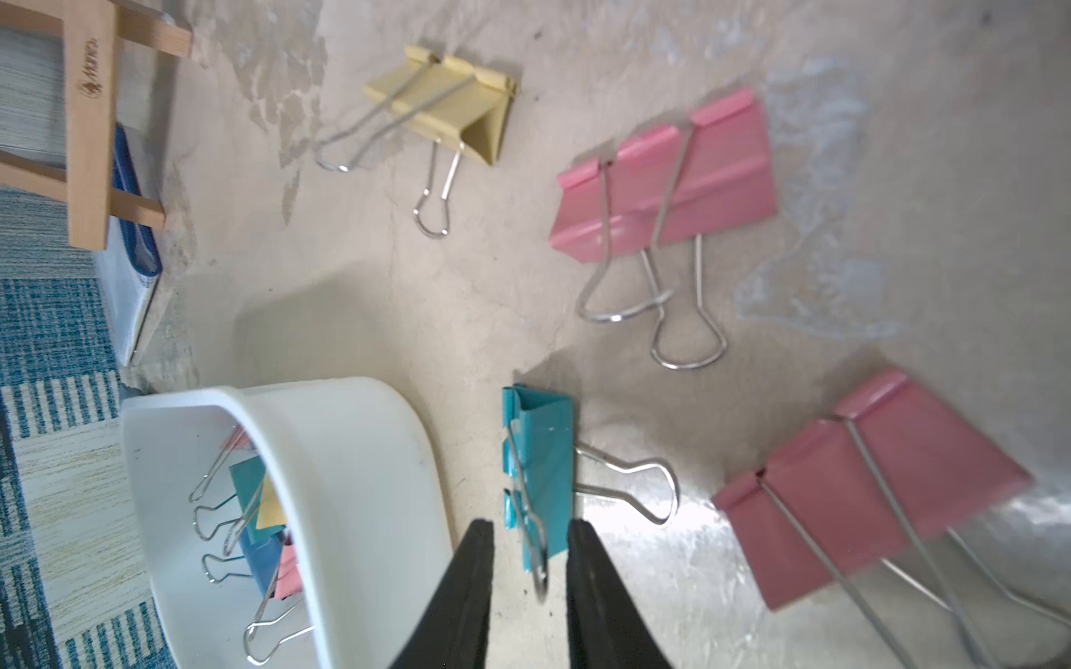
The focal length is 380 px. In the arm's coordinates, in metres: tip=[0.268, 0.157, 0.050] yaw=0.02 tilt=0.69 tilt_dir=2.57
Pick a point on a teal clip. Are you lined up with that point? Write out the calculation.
Teal clip: pixel (542, 464)
Where the gripper would land if lowered straight down: (596, 480)
Error right in the image ≈ -0.010 m
Error up in the image ≈ 0.009 m
Image right, in the arm's axes = (cos(yaw), sin(yaw)) = (cos(0.02), sin(0.02)) = (1.000, 0.020)
Image up, in the arm's axes = (-sin(yaw), cos(yaw)) = (-0.020, 1.000)
Move = error right * image right + error up * image up = -0.010 * (1.000, 0.020) + 0.009 * (-0.020, 1.000) = (-0.010, 0.009) m
New position = tip + move = (0.268, 0.157) + (-0.010, 0.009) = (0.258, 0.166) m
Distance to move = sqrt((-0.010)^2 + 0.009^2) = 0.013 m
Lined up (within 0.02 m)? 0.013 < 0.02, so yes
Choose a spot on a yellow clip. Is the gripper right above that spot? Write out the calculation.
Yellow clip: pixel (447, 104)
Where the gripper would land if lowered straight down: (596, 480)
Error right in the image ≈ -0.045 m
Error up in the image ≈ 0.115 m
Image right, in the arm's axes = (cos(yaw), sin(yaw)) = (cos(0.02), sin(0.02)) = (1.000, 0.020)
Image up, in the arm's axes = (-sin(yaw), cos(yaw)) = (-0.020, 1.000)
Move = error right * image right + error up * image up = -0.045 * (1.000, 0.020) + 0.115 * (-0.020, 1.000) = (-0.047, 0.114) m
New position = tip + move = (0.268, 0.157) + (-0.047, 0.114) = (0.221, 0.271) m
Distance to move = sqrt((-0.047)^2 + 0.114^2) = 0.123 m
Lined up (within 0.02 m)? 0.123 >= 0.02, so no
